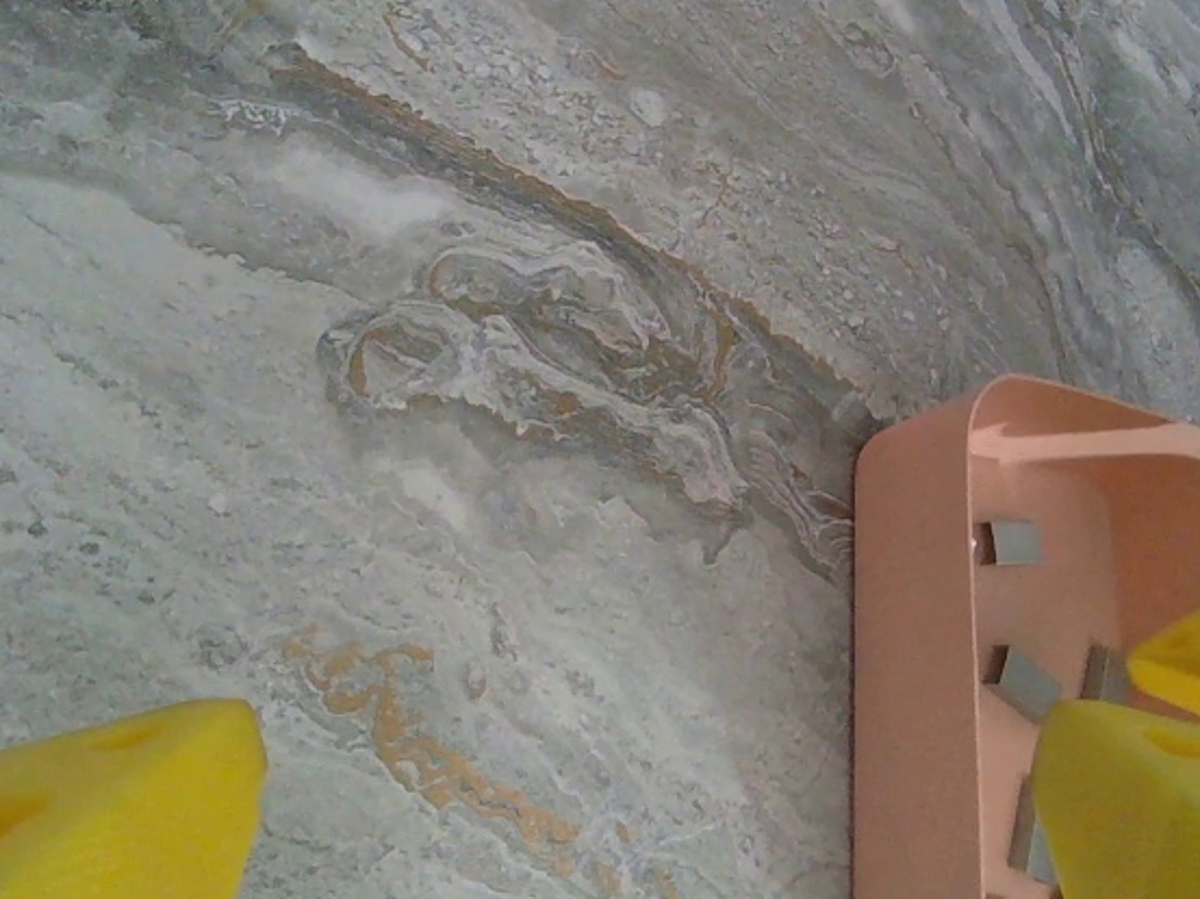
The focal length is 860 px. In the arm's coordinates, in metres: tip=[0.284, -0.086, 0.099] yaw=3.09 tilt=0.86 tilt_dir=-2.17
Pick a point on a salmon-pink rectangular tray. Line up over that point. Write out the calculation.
Salmon-pink rectangular tray: pixel (1138, 502)
Spot straight below the gripper: (422, 706)
Error right in the picture ≈ 0.227 m
Error up in the picture ≈ 0.057 m
Picture right, in the arm's axes = (cos(yaw), sin(yaw)) = (cos(3.09), sin(3.09)) = (-0.999, 0.052)
Picture up, in the arm's axes = (-sin(yaw), cos(yaw)) = (-0.052, -0.999)
Move = error right · picture right + error up · picture up = 0.227 · (-0.999, 0.052) + 0.057 · (-0.052, -0.999) = (-0.230, -0.045) m
Target = tip + move = (0.284, -0.086) + (-0.230, -0.045) = (0.054, -0.131) m
Distance to move = √((-0.230)² + (-0.045)²) = 0.234 m
Lined up to begin with (within 0.02 m)? 0.234 ≥ 0.02, so no
